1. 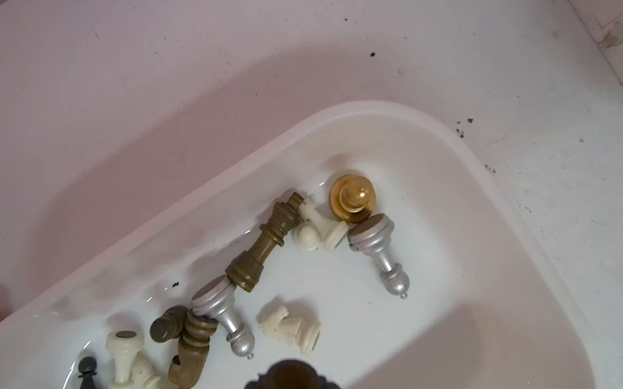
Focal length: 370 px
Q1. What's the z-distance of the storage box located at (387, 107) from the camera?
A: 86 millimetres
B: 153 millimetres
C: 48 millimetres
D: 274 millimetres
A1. B: 153 millimetres

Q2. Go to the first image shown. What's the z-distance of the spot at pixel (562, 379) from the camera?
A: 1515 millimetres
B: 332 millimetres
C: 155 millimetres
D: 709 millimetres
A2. C: 155 millimetres

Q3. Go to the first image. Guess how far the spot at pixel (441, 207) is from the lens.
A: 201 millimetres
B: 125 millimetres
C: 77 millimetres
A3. A: 201 millimetres

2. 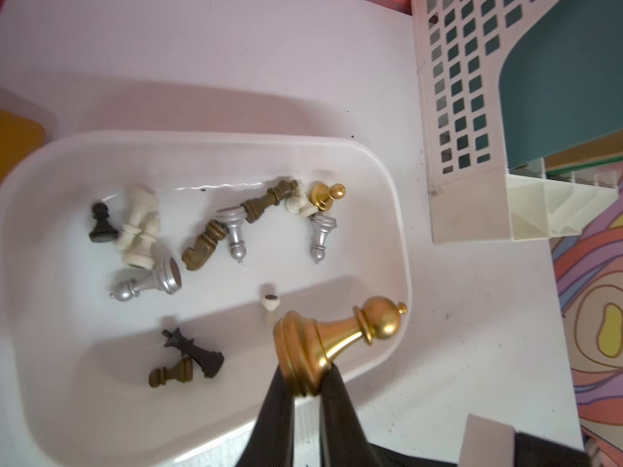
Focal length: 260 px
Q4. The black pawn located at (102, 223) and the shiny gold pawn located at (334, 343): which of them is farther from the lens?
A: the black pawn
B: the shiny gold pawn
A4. A: the black pawn

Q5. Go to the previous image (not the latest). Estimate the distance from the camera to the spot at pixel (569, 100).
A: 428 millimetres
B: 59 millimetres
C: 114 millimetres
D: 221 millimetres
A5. D: 221 millimetres

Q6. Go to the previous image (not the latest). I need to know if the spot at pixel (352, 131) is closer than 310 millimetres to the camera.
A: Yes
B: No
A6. A: Yes

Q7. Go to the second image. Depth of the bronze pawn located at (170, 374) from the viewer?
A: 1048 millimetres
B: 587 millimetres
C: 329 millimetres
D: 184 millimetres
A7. D: 184 millimetres

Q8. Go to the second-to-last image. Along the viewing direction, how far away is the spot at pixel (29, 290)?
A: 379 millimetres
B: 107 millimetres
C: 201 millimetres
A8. C: 201 millimetres

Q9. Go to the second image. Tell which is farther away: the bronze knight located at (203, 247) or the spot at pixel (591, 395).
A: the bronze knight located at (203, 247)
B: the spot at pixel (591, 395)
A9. B: the spot at pixel (591, 395)

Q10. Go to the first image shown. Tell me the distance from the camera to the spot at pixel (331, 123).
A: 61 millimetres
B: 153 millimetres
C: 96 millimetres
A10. B: 153 millimetres

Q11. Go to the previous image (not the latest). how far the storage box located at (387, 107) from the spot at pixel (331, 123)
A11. 24 millimetres

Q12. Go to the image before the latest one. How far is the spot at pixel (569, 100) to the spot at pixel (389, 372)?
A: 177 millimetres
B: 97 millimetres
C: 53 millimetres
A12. A: 177 millimetres

